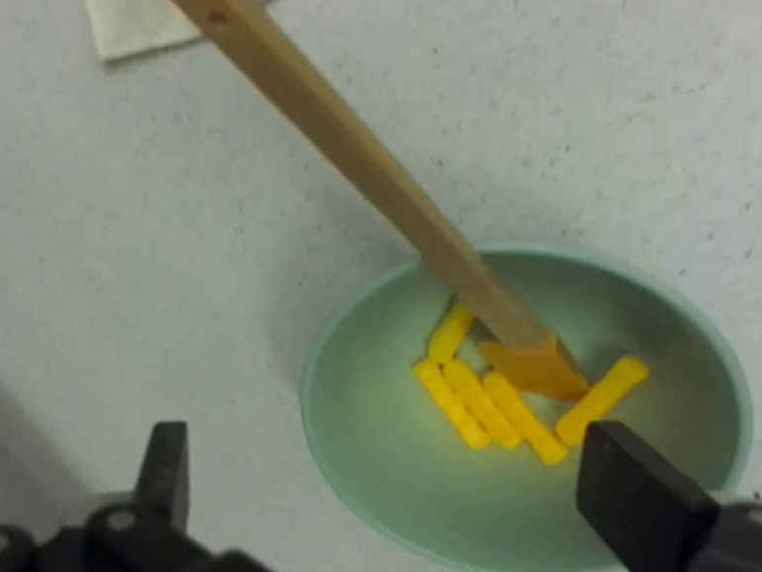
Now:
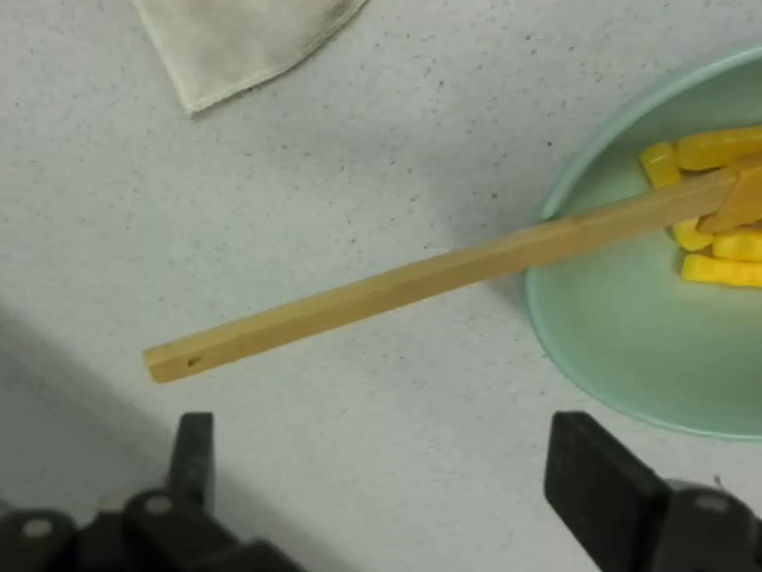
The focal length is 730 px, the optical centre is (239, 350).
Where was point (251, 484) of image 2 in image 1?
[98, 488]
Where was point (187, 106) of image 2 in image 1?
[101, 52]
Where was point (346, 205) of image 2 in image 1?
[241, 192]
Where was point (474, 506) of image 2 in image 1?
[318, 547]
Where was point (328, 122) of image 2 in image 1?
[236, 100]
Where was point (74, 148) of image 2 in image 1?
out of view
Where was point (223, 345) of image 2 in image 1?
moved
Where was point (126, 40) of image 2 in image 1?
out of view
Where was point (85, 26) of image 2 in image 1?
out of view
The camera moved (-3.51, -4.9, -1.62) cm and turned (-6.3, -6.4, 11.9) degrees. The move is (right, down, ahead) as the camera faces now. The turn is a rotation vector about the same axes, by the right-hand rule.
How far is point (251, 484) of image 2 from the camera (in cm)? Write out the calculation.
Same point in image 1: (98, 488)
Lens distortion: small
With the camera's turn undone = (98, 488) rotated by (6.3, 6.4, -11.9) degrees = (204, 422)
Disparity in y = 422 − 484 = -62 px
Pixels from centre = 422 − 350 = 72 px
Depth = (focal length × move down − pixels from centre × move ahead) / disparity = (730 × (-4.9) − 72 × (-1.62)) / (-62) = (-3577 − (-116.64)) / (-62) = -3460.36 / (-62) = 55.8 cm
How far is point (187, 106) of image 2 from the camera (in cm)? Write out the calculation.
Same point in image 1: (101, 52)
Lens distortion: small
With the camera's turn undone = (101, 52) rotated by (6.3, 6.4, -11.9) degrees = (110, -11)
Disparity in y = -11 − 106 = -117 px
Pixels from centre = -11 − 350 = -361 px
Depth = (focal length × move down − pixels from centre × move ahead) / disparity = (730 × (-4.9) − (-361) × (-1.62)) / (-117) = (-3577 − 584.82) / (-117) = -4161.82 / (-117) = 35.6 cm
